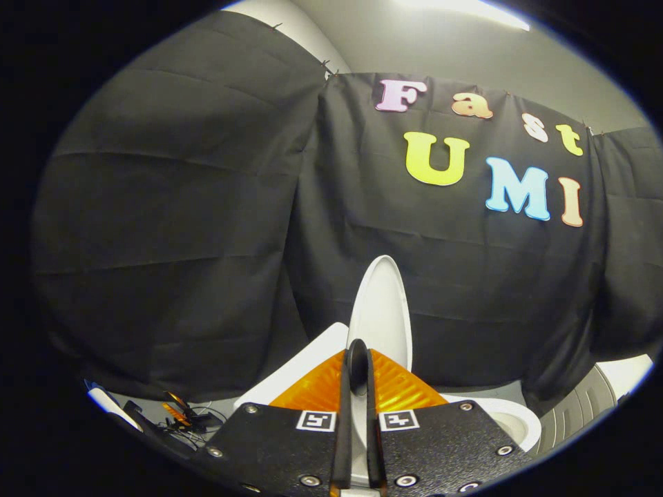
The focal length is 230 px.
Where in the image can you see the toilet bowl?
(515,417)

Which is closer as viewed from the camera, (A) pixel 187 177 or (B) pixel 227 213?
(A) pixel 187 177

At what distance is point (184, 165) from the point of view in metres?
0.615

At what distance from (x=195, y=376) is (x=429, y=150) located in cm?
158.5

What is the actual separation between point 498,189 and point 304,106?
112.8 cm

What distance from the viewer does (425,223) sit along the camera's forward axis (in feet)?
3.097

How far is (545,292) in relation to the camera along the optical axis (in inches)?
28.35

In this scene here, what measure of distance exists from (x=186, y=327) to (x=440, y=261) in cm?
107.2

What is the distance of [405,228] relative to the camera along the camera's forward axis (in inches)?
38.22

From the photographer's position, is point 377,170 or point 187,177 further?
point 377,170

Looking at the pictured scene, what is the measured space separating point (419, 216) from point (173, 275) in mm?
1022

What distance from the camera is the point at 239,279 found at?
846mm

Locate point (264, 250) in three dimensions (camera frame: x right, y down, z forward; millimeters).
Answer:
(-288, 10, 946)

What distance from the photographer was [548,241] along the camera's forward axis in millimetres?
722

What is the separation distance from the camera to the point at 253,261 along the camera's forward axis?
35.36 inches

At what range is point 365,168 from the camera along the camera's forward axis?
104.8cm

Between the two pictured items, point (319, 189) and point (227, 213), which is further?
point (319, 189)

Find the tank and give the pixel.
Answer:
[301,362]

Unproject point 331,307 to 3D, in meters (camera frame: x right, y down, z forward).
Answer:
(-0.003, 0.327, 1.064)
